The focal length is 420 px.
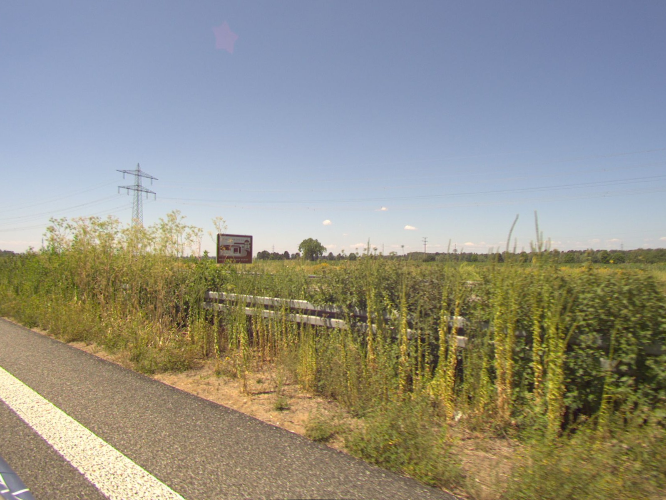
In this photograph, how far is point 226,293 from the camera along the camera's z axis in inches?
260

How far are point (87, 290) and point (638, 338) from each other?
8971 mm

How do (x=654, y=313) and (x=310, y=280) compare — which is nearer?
(x=654, y=313)

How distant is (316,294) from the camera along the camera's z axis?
567 centimetres

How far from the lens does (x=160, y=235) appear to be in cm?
680

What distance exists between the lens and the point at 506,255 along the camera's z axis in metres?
3.62

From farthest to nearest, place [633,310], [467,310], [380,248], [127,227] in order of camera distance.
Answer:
[127,227] > [380,248] > [467,310] > [633,310]

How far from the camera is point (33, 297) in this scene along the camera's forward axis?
32.4 ft

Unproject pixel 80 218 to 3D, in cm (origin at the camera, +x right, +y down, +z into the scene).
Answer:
(-538, -66, 861)

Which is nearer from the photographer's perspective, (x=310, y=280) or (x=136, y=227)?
(x=310, y=280)

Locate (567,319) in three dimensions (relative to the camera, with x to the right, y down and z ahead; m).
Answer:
(1.88, 0.54, 3.43)

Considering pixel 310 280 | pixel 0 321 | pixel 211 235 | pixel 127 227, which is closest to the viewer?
pixel 310 280

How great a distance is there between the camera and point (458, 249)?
4.61m

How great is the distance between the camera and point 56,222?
30.2 ft

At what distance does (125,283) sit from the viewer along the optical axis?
7.80m

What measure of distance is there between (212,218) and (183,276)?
1.13m

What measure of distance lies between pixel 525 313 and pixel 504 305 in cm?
22

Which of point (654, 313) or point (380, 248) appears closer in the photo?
point (654, 313)

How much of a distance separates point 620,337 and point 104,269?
332 inches

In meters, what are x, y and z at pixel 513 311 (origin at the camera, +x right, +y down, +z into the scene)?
(1.52, 0.50, 3.58)

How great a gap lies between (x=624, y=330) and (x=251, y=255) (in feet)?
130

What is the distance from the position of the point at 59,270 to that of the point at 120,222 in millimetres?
3126

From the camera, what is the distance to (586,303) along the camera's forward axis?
3.30 metres
